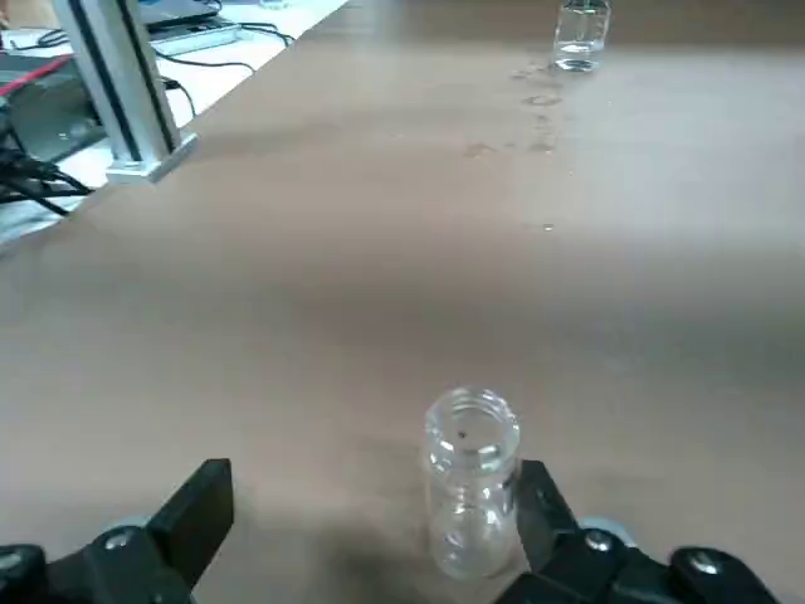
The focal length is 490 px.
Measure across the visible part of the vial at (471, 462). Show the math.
Real size: about 6.6 cm
Edges: (468, 387), (476, 578)
Size in the image = sqrt((476 - 468)^2 + (578 - 387)^2) = 191 px
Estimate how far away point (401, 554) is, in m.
0.170
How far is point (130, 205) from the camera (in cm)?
36.0
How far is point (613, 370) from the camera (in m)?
0.231
